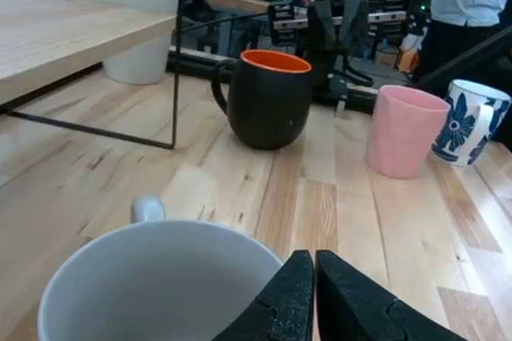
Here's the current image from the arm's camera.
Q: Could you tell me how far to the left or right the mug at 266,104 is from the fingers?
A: 25 millimeters left
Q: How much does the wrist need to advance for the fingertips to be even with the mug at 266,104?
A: 404 millimeters
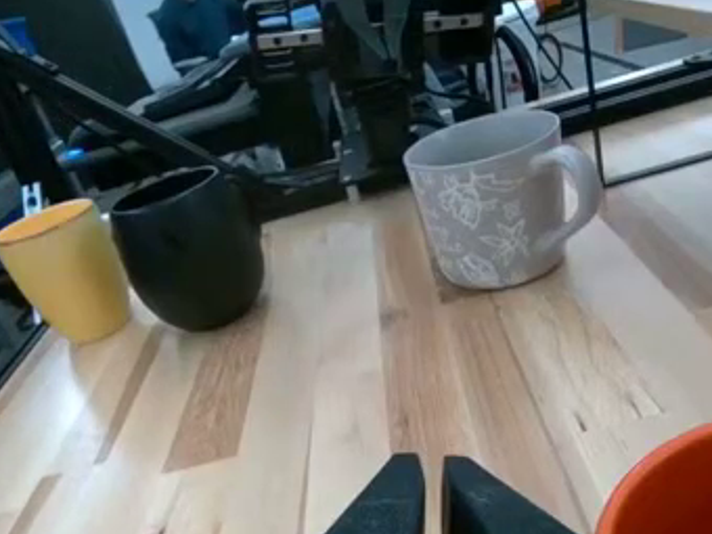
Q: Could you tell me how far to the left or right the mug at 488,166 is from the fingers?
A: 61 millimeters right
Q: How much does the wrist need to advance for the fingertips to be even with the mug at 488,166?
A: 329 millimeters
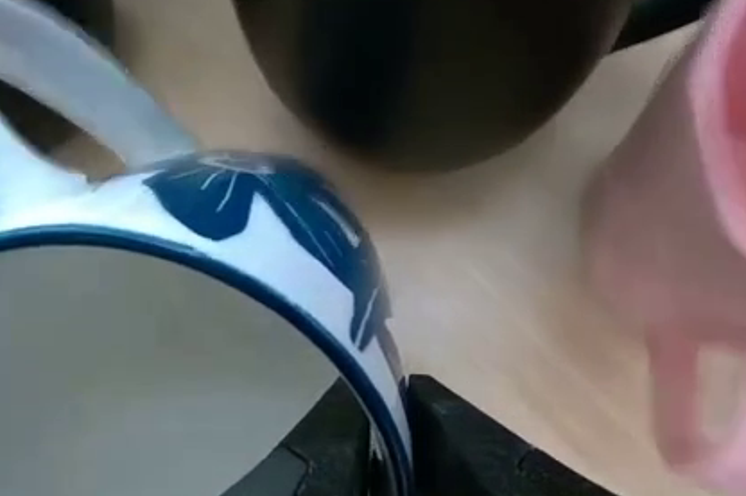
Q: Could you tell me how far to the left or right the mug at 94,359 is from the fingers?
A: 59 millimeters left
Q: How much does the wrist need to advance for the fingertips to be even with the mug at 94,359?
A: 10 millimeters
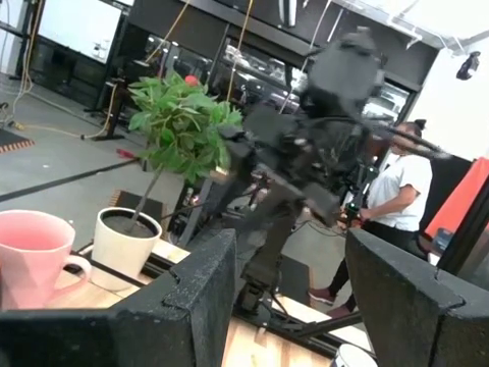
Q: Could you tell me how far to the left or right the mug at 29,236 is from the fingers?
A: 290 millimeters left
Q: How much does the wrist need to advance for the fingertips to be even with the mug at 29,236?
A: 249 millimeters
